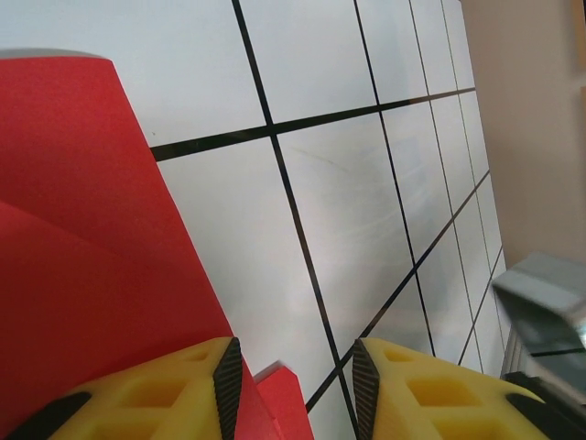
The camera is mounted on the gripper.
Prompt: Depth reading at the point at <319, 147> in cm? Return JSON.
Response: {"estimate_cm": 15.6}

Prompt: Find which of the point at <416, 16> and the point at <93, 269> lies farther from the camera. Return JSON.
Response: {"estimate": "point at <416, 16>"}

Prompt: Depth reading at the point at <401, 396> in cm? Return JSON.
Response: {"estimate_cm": 6.3}

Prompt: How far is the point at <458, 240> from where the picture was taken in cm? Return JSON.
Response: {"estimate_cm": 30.8}

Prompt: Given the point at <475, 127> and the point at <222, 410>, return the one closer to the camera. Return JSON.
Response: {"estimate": "point at <222, 410>"}

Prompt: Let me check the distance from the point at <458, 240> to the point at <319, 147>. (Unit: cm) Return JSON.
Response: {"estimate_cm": 20.6}

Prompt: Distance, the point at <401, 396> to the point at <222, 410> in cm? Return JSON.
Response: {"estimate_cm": 3.9}

